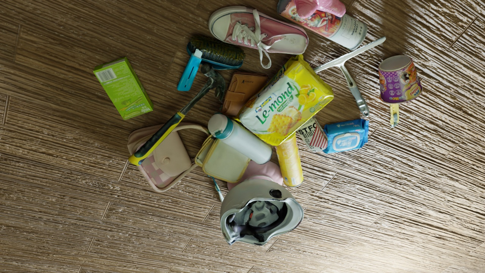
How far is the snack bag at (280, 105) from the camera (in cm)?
92.5
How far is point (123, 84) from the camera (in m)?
0.877
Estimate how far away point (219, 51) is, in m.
0.825
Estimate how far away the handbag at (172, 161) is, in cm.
101.3
